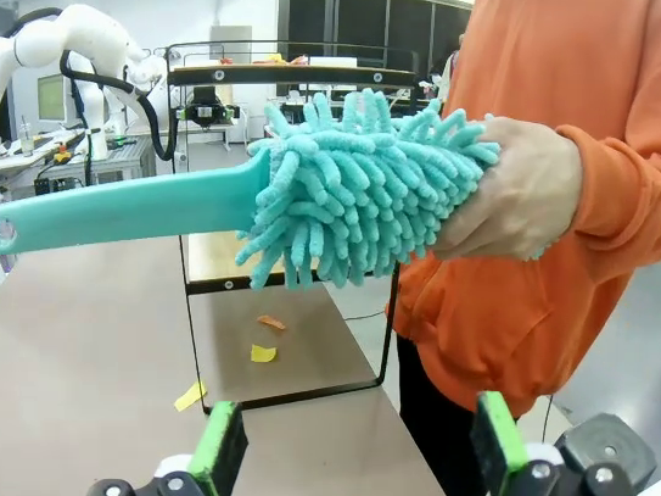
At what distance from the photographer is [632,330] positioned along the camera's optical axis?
196.7cm

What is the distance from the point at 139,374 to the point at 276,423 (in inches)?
7.58

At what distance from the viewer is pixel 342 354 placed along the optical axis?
534mm

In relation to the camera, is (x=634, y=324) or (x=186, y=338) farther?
(x=634, y=324)

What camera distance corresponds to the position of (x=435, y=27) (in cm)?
617.4

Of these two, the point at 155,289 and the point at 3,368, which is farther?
the point at 155,289

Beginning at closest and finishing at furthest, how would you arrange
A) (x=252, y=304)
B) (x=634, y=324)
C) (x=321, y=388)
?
(x=321, y=388)
(x=252, y=304)
(x=634, y=324)

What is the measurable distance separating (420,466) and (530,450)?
1.032 feet

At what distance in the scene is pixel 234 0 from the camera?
18.293 ft

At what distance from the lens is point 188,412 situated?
0.44m

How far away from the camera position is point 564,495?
80 millimetres

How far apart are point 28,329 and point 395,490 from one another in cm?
58.2

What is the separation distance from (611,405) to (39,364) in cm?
190.9

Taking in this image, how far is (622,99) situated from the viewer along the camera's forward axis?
325 millimetres

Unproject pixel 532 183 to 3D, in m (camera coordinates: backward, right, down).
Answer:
(-0.223, 0.109, -0.036)

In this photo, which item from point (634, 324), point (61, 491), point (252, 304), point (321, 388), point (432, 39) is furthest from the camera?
point (432, 39)

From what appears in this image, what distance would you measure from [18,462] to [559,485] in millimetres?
499

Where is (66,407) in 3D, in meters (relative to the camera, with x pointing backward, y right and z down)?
(-0.434, -0.310, 0.183)

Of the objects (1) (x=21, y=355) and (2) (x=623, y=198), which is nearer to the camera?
(2) (x=623, y=198)

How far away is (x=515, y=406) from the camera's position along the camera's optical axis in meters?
0.50

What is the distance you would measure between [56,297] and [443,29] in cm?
690.0

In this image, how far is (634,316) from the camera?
210.2 centimetres

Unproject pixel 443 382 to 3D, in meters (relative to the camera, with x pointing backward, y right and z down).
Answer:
(-0.553, 0.150, 0.174)
